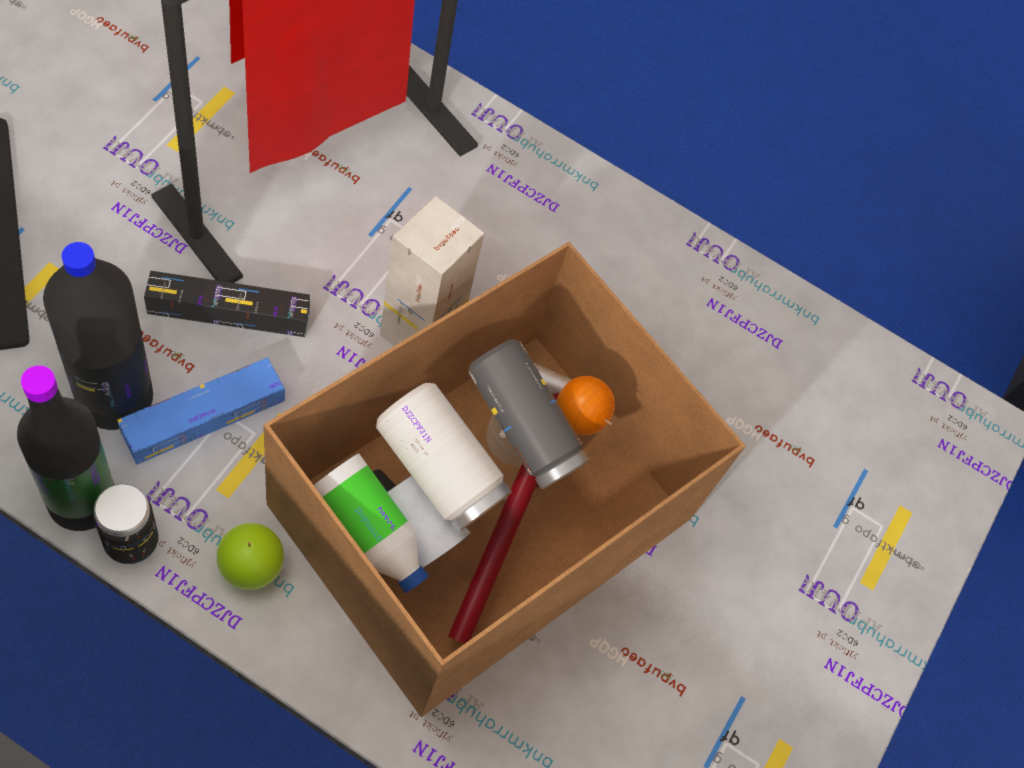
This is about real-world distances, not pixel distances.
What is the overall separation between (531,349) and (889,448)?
0.468 meters

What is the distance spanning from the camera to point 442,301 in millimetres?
1510

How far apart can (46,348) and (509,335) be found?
54.6 centimetres

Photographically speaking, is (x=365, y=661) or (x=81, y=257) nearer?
(x=81, y=257)

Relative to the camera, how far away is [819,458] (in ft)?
5.469

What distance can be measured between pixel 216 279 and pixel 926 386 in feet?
3.000

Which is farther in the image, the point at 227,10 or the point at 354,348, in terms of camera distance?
the point at 227,10

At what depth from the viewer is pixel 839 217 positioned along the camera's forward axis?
2.891 m

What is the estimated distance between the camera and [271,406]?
5.202 feet

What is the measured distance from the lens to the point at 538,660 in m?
1.499

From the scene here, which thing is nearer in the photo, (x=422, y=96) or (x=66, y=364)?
(x=66, y=364)

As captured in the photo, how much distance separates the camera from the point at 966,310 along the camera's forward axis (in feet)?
9.290

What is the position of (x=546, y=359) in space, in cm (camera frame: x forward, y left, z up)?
(166.8, -4.3, 3.1)

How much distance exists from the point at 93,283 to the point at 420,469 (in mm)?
371

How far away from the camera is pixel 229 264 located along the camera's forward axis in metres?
1.651

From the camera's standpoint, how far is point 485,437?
1608 millimetres

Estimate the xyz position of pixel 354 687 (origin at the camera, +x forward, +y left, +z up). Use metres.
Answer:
(1.456, 0.171, -0.330)
